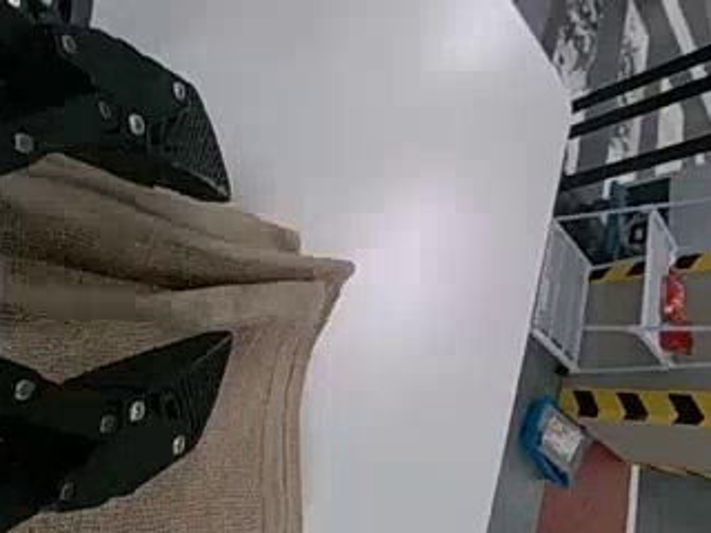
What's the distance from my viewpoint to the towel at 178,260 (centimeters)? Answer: approx. 23.5 cm
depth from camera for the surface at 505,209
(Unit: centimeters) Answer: approx. 47.0 cm
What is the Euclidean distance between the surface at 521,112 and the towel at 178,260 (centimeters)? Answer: approx. 42.4 cm
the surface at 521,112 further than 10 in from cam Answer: yes
